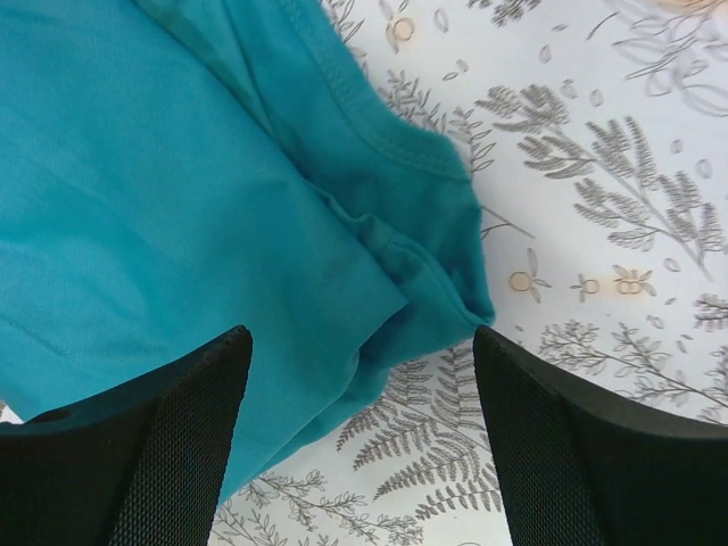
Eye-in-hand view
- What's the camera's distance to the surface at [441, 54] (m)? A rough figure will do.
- Seen from the camera, the surface at [441, 54] lies at a depth of 0.17 m.
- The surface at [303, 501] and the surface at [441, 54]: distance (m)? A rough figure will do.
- The surface at [441, 54] lies at a distance from the surface at [303, 501] of about 0.21 m.
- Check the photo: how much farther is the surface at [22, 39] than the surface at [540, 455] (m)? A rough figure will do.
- Along the optical axis, the surface at [22, 39] lies beyond the surface at [540, 455] by 0.06 m.
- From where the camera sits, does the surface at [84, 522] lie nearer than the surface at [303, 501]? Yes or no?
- yes
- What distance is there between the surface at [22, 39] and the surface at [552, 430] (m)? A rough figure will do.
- The distance separating the surface at [22, 39] and the surface at [552, 430] is roughly 0.21 m.
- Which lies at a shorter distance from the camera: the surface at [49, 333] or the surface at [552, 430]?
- Between the surface at [552, 430] and the surface at [49, 333], the nearer to the camera turns out to be the surface at [552, 430].
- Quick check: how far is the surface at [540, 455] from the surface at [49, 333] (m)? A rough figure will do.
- The vector from the surface at [540, 455] to the surface at [49, 333] has a length of 0.20 m.
